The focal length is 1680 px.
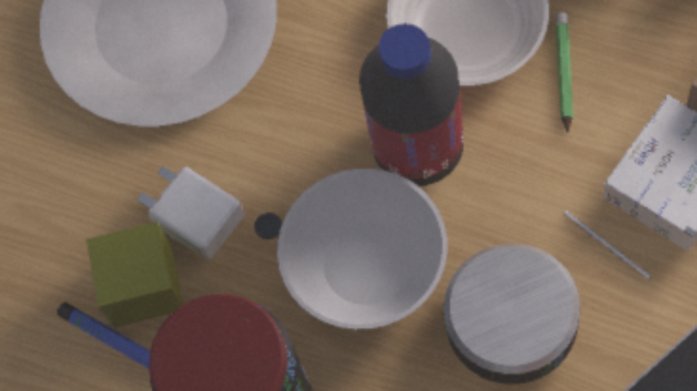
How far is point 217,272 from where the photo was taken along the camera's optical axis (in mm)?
1103

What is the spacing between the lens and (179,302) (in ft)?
3.545

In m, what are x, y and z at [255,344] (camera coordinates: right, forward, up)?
(-0.052, 0.948, -0.084)

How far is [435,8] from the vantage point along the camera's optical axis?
1153 millimetres

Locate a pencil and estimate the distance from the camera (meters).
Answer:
(105,333), 1.085 meters

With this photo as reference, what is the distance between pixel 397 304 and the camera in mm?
1071

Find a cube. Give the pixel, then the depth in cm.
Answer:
[133, 274], 105.9 cm

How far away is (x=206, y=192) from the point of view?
1.096m

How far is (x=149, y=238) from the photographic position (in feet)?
3.499

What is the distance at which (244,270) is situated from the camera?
3.614 ft

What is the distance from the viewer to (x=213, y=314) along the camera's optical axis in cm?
95.7

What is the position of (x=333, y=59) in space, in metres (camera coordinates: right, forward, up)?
(-0.010, 1.151, 0.093)
